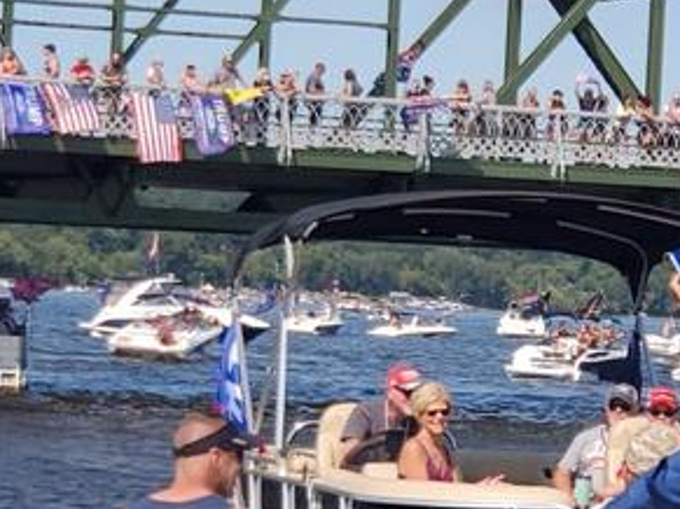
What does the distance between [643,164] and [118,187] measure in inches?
337

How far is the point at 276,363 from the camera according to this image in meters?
17.0

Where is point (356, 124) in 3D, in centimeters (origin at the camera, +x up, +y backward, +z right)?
(204, -4619, 26)

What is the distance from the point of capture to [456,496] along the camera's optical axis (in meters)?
14.3

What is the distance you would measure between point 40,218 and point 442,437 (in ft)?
103

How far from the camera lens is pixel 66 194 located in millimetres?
48663

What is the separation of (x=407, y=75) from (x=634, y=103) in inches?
185

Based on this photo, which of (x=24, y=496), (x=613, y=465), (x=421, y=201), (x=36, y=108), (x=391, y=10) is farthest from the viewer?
(x=391, y=10)

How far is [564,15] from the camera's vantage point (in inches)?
2349

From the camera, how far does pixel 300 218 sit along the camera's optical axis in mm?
17155

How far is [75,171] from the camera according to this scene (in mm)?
46883

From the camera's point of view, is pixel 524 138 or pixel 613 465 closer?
pixel 613 465

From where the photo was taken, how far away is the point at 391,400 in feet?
52.0

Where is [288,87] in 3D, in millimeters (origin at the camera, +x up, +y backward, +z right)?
(2617, -46024, -805)

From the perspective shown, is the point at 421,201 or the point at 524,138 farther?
the point at 524,138

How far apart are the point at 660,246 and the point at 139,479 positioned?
1614cm

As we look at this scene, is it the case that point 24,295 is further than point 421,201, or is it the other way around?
point 24,295

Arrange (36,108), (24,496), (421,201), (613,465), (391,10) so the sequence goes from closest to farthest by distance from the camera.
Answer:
(613,465) → (421,201) → (24,496) → (36,108) → (391,10)

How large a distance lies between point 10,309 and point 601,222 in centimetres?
3539

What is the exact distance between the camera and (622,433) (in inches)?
530

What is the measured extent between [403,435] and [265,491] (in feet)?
3.20

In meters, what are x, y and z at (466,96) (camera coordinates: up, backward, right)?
(2.66, -49.60, 2.13)

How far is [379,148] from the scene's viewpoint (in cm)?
4631
